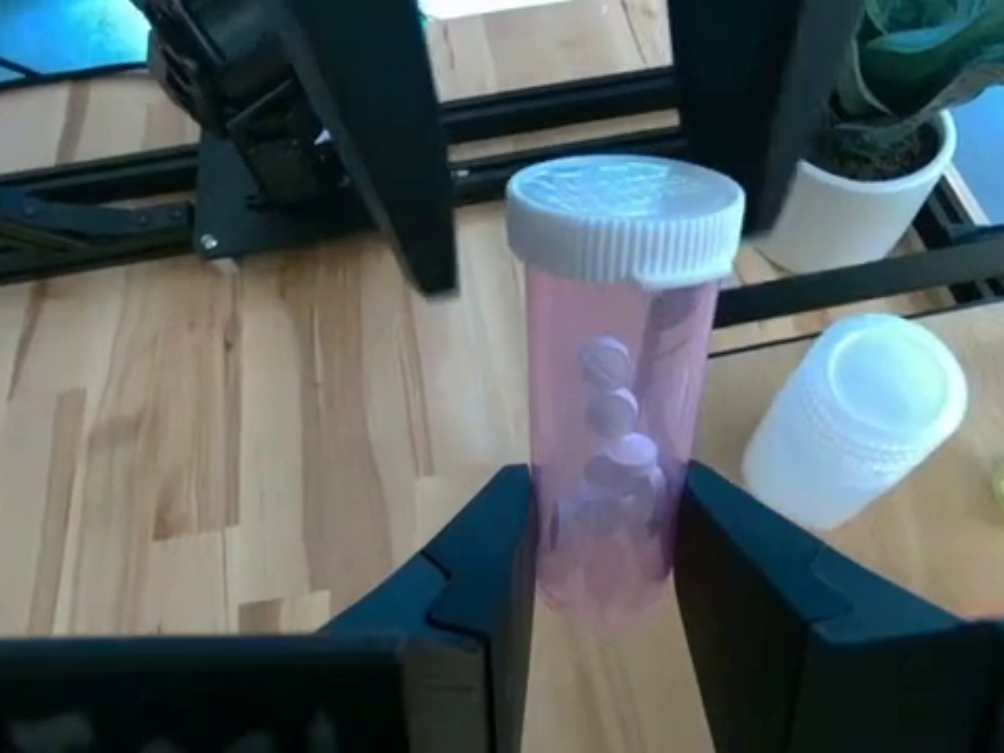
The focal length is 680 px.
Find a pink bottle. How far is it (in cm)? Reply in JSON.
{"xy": [623, 222], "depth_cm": 7.4}
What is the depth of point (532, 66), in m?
0.490
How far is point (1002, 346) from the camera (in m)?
0.213
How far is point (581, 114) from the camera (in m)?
0.456
